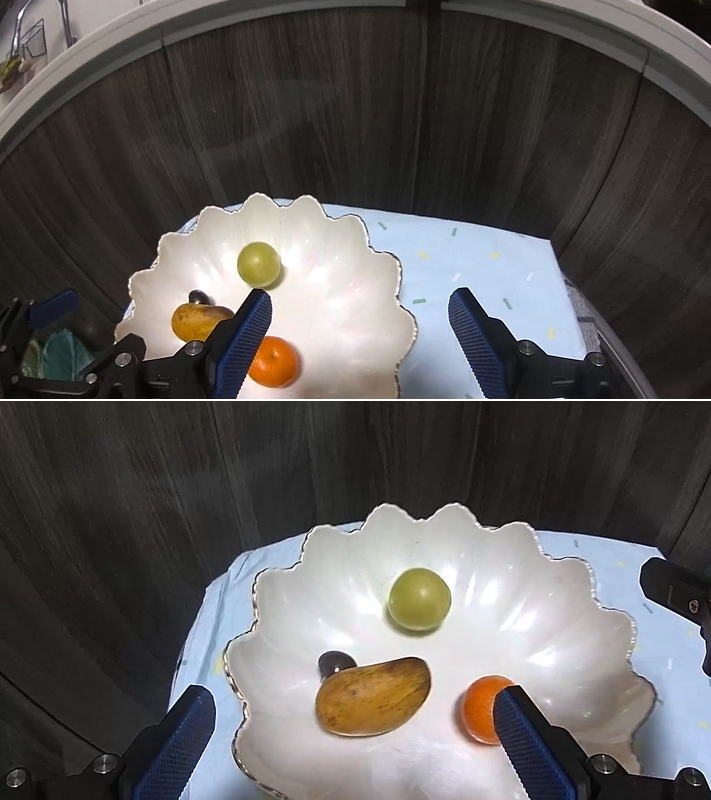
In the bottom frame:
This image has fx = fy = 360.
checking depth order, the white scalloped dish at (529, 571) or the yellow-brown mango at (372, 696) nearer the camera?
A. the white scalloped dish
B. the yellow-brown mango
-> B. the yellow-brown mango
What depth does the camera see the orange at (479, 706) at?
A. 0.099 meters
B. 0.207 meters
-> B. 0.207 meters
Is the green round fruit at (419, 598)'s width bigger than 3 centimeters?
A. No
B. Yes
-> B. Yes
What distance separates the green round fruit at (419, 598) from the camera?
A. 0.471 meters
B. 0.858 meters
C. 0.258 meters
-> C. 0.258 meters
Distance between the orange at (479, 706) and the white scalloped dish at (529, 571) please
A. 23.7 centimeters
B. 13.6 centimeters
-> B. 13.6 centimeters
